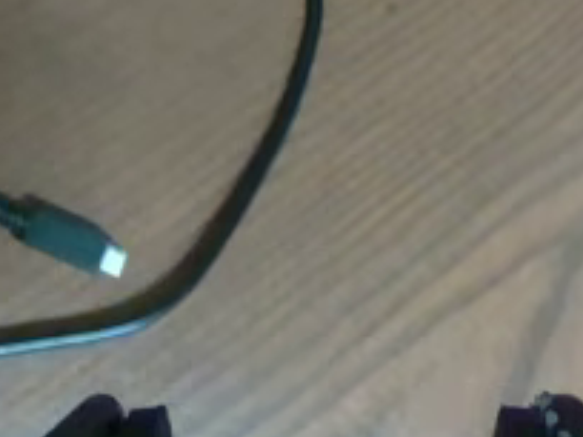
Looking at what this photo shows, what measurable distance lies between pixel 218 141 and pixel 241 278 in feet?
0.129

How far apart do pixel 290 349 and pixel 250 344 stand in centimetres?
1.2

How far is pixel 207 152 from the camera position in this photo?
265 mm

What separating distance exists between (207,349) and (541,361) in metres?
0.114

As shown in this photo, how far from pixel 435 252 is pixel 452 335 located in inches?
1.02

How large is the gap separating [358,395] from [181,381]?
0.175ft

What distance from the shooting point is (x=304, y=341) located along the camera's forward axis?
26.9 centimetres

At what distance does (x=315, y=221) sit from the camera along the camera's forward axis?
10.87 inches

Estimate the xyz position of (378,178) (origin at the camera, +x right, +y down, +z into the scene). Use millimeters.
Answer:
(27, -13, 287)

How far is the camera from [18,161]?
24.3 cm

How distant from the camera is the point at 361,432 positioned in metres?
0.272

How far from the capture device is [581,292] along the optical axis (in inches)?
12.38

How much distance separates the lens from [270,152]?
27.2 centimetres

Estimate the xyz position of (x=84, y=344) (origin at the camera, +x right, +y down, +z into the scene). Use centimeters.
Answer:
(-5.2, 3.1, 24.4)

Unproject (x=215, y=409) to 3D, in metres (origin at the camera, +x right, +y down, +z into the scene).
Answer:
(-0.020, 0.050, 0.256)

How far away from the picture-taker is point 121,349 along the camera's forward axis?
0.813 feet

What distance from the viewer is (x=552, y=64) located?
0.325 m
